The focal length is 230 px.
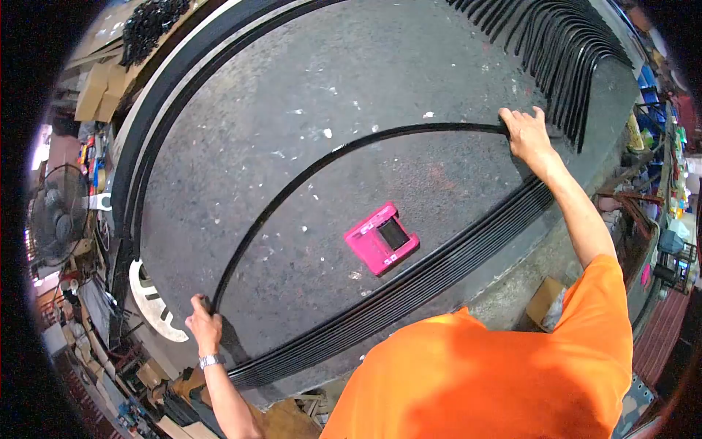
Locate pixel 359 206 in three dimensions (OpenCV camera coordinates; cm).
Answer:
(-2.5, -3.9, 43.5)

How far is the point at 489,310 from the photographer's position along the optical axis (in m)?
1.42

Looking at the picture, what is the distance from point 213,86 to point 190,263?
0.48 meters

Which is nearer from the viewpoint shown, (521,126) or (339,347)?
(521,126)

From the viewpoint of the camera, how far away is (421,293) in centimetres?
44.4

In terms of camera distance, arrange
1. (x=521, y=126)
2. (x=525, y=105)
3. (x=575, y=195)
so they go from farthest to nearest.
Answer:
(x=525, y=105) → (x=521, y=126) → (x=575, y=195)

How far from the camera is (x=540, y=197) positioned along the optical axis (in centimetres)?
41.3

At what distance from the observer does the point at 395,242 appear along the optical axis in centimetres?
41.2

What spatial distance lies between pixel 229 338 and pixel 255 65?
713mm

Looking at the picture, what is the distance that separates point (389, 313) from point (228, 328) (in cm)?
42.9

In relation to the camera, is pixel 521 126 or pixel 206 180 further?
pixel 206 180

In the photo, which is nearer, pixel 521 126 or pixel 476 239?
pixel 521 126

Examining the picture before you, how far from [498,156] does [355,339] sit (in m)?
0.51

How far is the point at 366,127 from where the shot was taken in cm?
41.8

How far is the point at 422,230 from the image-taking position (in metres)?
0.44

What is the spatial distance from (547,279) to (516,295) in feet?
1.08

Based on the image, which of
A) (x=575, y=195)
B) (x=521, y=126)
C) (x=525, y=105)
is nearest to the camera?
(x=575, y=195)

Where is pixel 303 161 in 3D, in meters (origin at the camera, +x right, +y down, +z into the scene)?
(-0.136, -0.128, 0.423)

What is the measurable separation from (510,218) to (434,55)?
0.41 m

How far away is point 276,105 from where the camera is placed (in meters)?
0.41

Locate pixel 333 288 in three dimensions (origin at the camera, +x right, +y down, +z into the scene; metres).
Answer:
(-0.081, 0.130, 0.453)

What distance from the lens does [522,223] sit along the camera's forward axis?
1.396 feet

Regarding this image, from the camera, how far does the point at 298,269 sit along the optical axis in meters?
0.45
